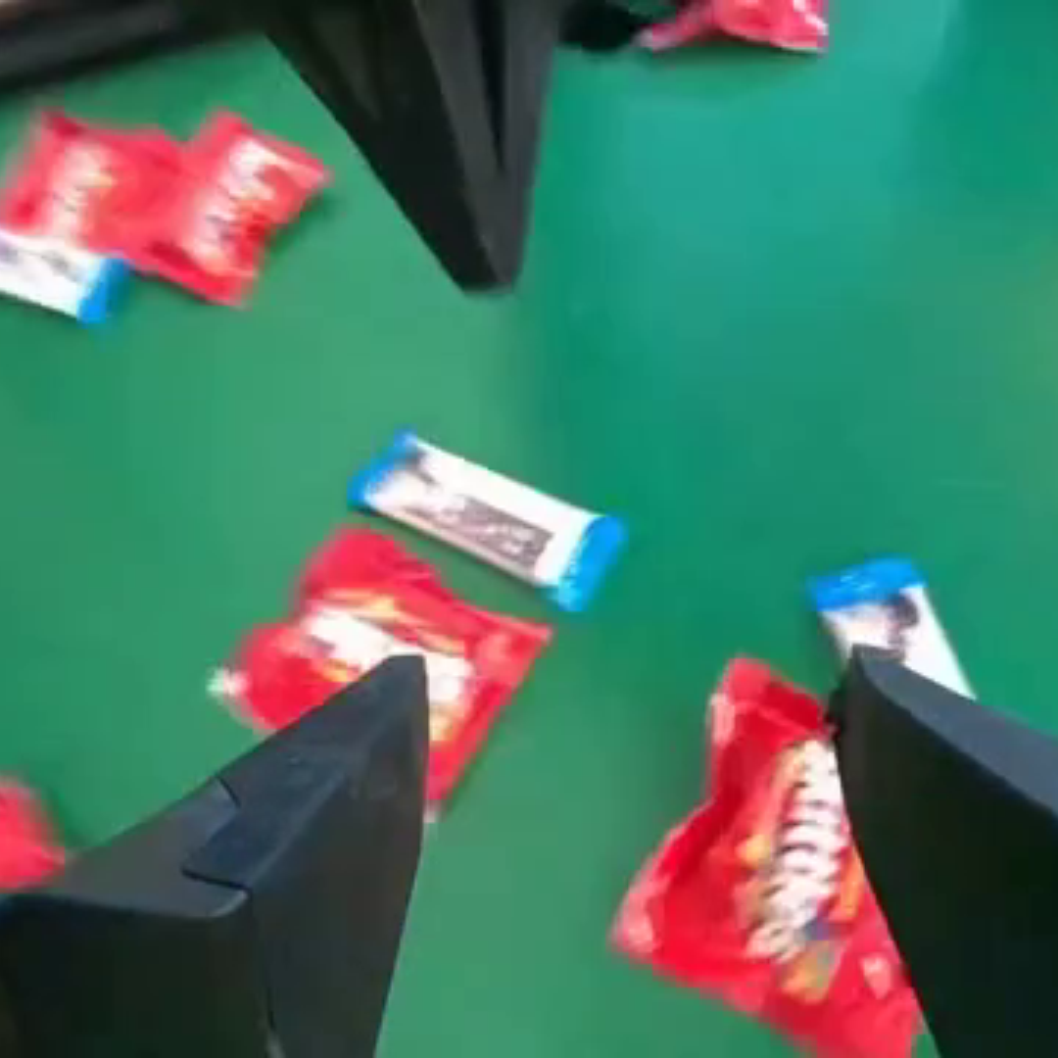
Does the width of the white-and-blue bar exceed 10 millimetres? (yes/no) Yes.
When you look at this photo, can you tell me which of the two, the white-and-blue bar or the red packet, is positioned farther away from the camera that took it? The white-and-blue bar.
Measure the red packet at pixel (774,877) to the white-and-blue bar at pixel (486,515), straight line. Approx. 144 millimetres.
